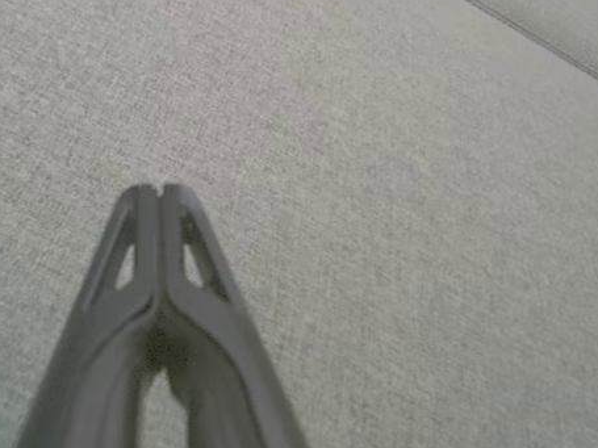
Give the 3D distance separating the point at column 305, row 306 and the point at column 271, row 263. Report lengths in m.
0.014 m.
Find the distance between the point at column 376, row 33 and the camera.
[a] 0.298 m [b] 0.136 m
a
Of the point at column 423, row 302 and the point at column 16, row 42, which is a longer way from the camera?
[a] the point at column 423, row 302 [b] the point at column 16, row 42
a
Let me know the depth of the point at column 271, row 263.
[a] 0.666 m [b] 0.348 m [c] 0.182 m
c
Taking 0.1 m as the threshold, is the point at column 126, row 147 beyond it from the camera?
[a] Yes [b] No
a
